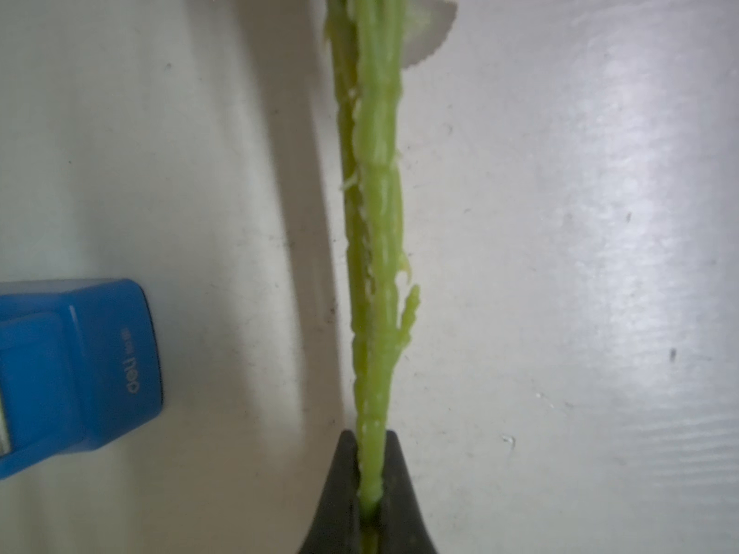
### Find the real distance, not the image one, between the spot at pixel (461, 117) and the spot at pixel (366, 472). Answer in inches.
About 3.8 in apart.

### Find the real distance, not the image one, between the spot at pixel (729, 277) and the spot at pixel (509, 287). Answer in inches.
About 2.4 in apart.

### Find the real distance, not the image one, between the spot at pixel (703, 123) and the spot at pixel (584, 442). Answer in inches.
About 3.7 in apart.

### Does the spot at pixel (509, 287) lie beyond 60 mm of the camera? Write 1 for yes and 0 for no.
1

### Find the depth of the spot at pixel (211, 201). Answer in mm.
About 109 mm from the camera.

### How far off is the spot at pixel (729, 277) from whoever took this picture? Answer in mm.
Maybe 89 mm.

